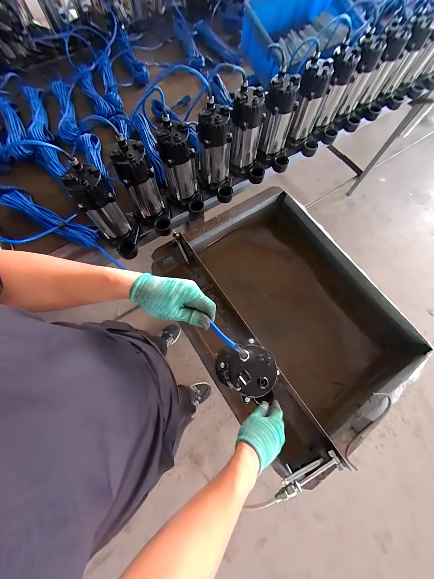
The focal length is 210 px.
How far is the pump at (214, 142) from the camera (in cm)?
67.4
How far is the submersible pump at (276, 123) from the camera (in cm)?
72.2
